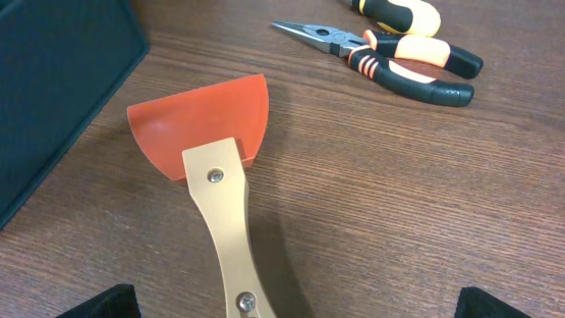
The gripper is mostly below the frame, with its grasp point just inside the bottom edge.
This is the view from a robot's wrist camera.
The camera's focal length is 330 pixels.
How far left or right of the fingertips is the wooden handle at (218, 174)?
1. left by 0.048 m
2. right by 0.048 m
1
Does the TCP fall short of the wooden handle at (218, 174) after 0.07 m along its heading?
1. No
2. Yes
2
